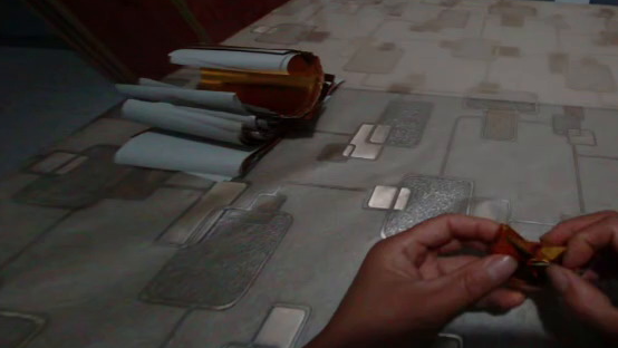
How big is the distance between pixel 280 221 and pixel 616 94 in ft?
1.302

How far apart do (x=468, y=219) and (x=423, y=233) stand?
30mm

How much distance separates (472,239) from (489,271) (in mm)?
33

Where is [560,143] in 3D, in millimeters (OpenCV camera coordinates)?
(236, -23, 306)

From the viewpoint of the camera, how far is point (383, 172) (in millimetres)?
352

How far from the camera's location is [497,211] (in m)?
0.289

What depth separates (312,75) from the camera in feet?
1.355

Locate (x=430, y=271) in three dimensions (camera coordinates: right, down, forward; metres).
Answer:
(0.074, 0.083, 0.247)

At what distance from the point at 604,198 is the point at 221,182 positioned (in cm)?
34.1

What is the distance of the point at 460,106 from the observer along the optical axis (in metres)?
0.378

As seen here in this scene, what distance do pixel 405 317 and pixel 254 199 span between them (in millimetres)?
199

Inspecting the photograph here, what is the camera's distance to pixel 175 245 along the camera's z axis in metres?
0.366

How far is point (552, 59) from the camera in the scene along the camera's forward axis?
388 millimetres

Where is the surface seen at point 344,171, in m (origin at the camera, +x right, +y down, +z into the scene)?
(0.029, 0.000, 0.365)

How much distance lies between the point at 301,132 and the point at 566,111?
0.964ft

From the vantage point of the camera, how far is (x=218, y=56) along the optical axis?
16.75 inches

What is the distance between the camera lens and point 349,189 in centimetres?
35.3

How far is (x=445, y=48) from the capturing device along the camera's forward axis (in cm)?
46.1
